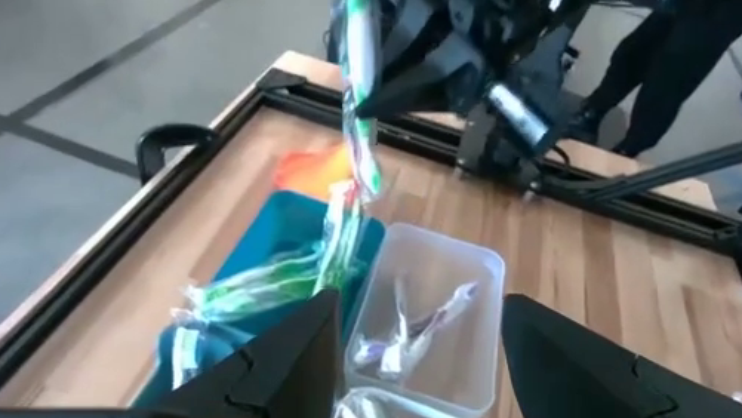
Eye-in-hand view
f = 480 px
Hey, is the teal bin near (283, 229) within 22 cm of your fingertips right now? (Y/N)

N.

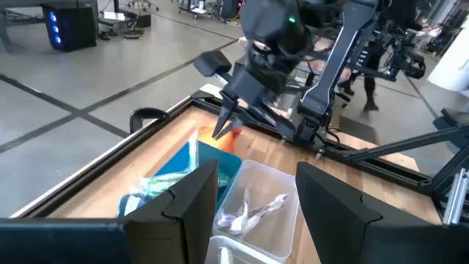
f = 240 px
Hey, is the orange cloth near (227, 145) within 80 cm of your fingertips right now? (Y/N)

Y.

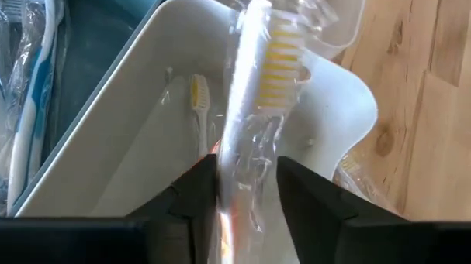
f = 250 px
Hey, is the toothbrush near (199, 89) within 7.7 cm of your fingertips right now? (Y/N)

N.

